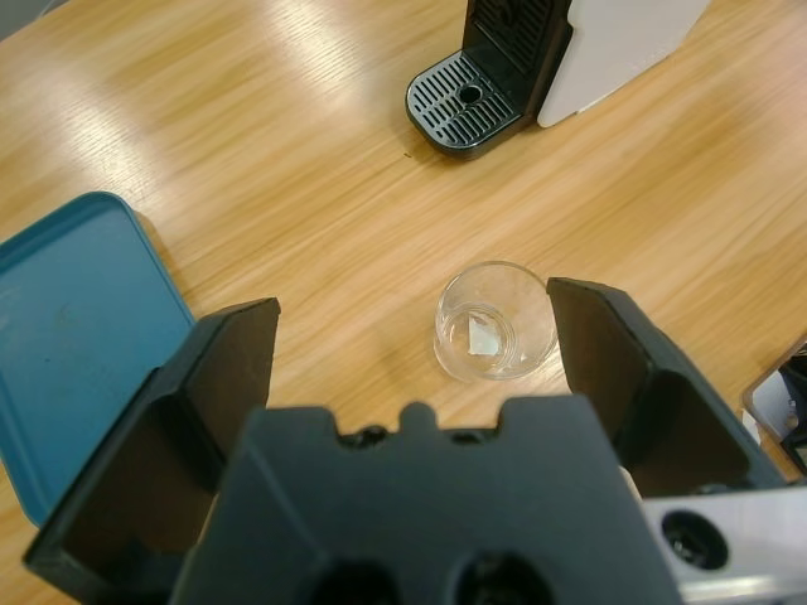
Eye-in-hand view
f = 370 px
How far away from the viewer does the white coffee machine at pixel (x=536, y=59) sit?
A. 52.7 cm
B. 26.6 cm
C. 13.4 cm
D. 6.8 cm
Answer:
B
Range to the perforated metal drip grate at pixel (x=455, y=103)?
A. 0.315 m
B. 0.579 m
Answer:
A
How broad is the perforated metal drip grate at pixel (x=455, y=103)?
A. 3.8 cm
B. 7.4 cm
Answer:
B
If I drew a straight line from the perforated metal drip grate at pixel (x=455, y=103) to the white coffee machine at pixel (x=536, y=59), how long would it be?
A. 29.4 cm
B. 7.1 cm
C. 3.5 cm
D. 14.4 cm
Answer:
B
